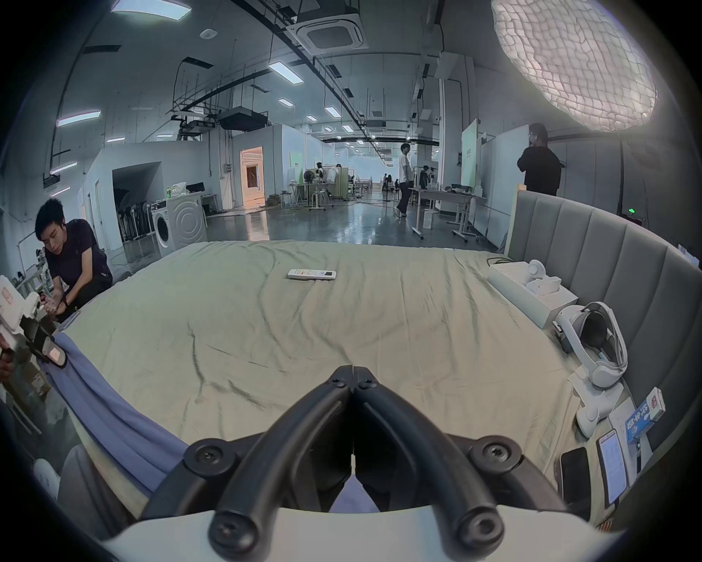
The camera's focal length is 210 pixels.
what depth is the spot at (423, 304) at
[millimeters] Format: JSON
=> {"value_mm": 525}
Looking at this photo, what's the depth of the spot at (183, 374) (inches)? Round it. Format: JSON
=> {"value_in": 11}
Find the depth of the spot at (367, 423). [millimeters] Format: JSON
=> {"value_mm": 67}
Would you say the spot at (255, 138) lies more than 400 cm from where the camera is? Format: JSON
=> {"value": true}
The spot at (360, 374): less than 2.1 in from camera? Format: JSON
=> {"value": false}
